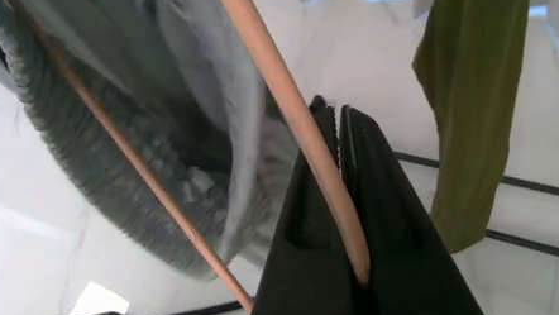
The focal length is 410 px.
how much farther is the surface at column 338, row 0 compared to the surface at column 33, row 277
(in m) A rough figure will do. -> Around 0.2 m
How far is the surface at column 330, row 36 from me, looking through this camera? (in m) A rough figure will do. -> Around 1.4 m
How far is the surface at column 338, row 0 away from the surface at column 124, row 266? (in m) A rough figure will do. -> Around 1.1 m
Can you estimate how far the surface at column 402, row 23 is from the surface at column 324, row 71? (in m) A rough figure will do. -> Around 0.3 m
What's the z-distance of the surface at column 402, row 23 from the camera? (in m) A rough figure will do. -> Around 1.3 m
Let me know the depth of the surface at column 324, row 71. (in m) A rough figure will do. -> Around 1.3 m
